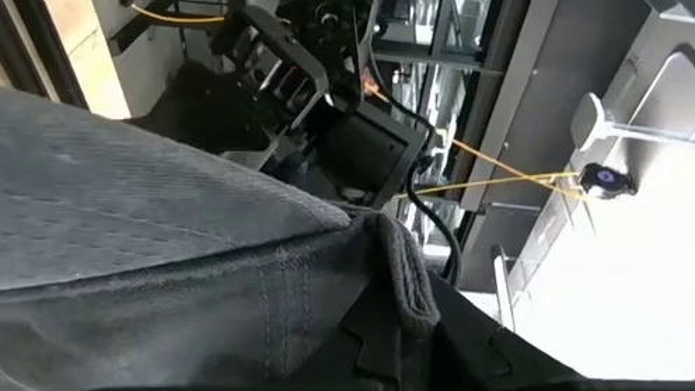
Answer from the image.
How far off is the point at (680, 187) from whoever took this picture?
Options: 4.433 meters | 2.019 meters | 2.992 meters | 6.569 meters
2.992 meters
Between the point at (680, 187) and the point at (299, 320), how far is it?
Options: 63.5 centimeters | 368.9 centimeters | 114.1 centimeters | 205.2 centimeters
368.9 centimeters
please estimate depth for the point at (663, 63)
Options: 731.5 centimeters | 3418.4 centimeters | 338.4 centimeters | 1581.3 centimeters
338.4 centimeters
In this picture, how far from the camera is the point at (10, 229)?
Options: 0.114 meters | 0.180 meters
0.114 meters
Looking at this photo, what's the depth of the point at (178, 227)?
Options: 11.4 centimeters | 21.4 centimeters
11.4 centimeters
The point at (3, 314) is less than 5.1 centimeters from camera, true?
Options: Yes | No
No
